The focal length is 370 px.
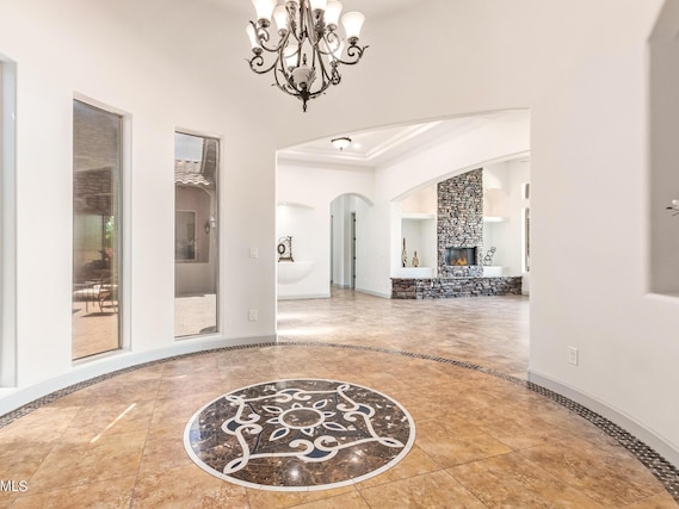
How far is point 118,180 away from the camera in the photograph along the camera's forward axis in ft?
11.8

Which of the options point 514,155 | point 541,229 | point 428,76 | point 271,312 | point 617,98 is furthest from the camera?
point 514,155

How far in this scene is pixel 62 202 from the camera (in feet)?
9.81

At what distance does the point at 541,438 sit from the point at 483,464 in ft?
1.79

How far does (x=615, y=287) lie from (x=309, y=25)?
300 cm

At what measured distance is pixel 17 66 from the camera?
2.59m

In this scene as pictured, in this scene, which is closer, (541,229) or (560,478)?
(560,478)

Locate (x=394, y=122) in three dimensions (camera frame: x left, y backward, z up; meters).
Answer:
(-0.59, -4.09, 1.44)

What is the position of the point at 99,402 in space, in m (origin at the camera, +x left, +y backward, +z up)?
(1.83, -2.78, -1.13)

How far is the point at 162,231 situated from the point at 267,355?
1.73 meters

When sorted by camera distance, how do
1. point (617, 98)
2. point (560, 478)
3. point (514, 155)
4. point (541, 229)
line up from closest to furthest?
point (560, 478) < point (617, 98) < point (541, 229) < point (514, 155)

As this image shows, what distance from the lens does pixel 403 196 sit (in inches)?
336

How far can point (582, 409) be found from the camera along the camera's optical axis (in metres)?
2.77

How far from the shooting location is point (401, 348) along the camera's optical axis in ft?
14.6

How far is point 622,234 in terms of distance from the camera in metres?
2.57

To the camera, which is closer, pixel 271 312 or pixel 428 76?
pixel 428 76

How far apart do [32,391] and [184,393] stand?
1.10 m

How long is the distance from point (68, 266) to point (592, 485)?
12.6 ft

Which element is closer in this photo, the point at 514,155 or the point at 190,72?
the point at 190,72

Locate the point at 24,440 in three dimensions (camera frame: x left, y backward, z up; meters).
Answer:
(1.91, -2.20, -1.13)

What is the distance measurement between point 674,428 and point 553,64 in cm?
266

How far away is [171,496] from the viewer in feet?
5.67

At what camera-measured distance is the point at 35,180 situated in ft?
9.04
